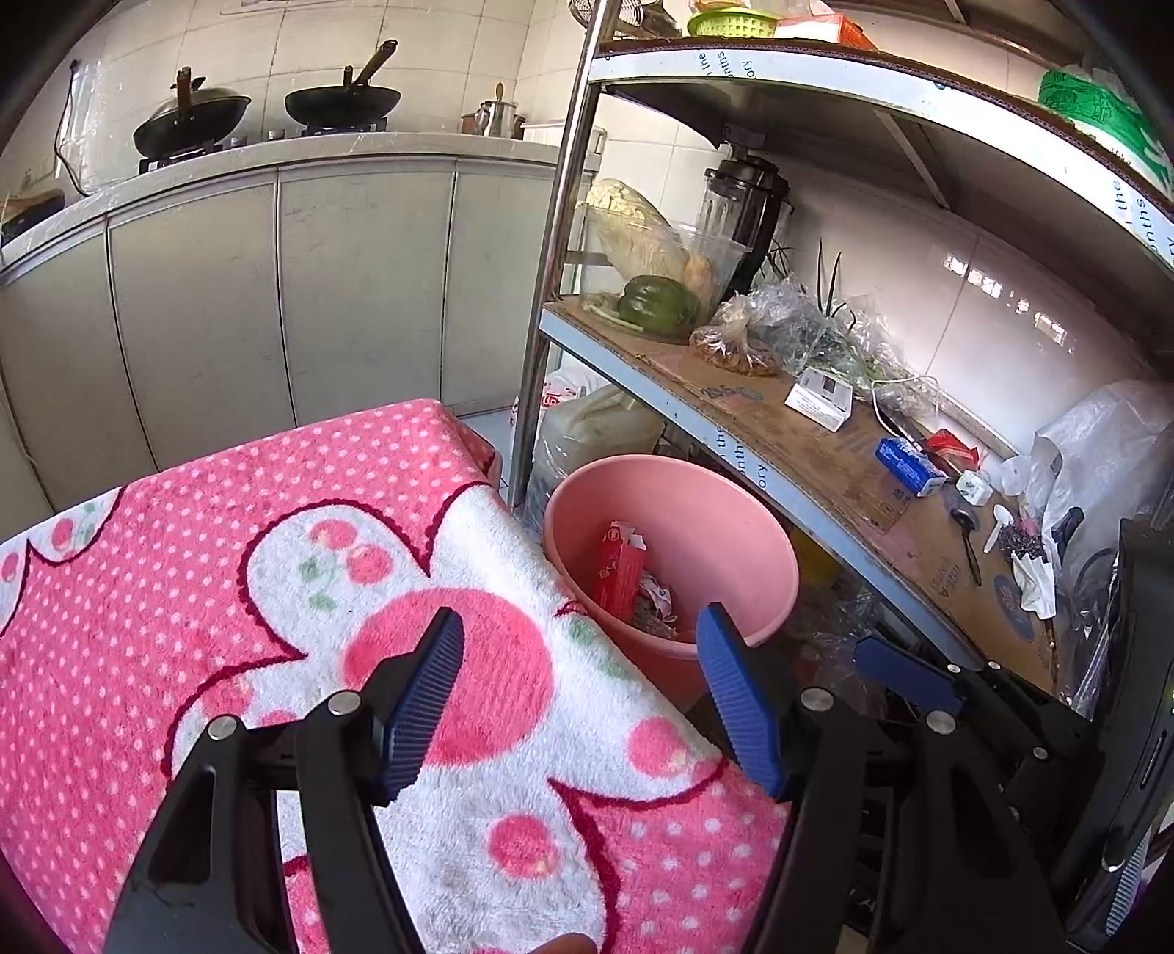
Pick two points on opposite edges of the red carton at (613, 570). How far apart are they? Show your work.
Actual size ≈ 5.1 cm
Endpoints: (597, 566), (641, 577)
Size in pixels = √((641 - 597)² + (577 - 566)²) = 45 px
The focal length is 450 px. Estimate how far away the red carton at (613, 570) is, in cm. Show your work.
Depth = focal length × actual size / size in pixels = 450 × 5.1 / 45 = 51.0 cm
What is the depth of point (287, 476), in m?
0.289
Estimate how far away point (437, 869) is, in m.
0.135
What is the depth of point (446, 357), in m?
1.096
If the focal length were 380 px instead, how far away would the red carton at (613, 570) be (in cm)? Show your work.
Depth = focal length × actual size / size in pixels = 380 × 5.1 / 45 = 43.1 cm
